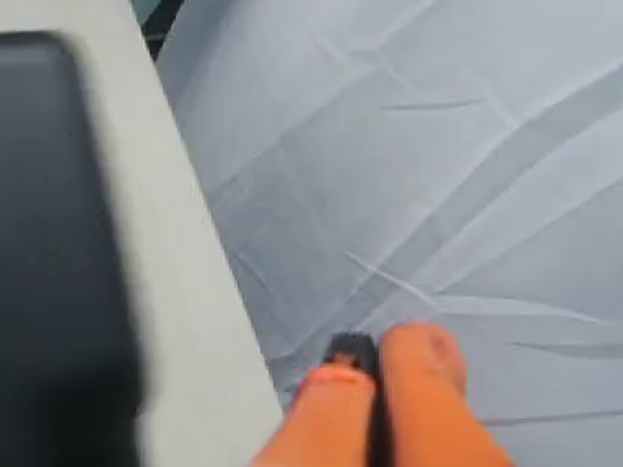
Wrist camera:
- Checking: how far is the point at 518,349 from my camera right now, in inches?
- 17.4 inches
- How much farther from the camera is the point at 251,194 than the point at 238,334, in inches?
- 3.7 inches
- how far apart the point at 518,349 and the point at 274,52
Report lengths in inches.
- 10.2 inches
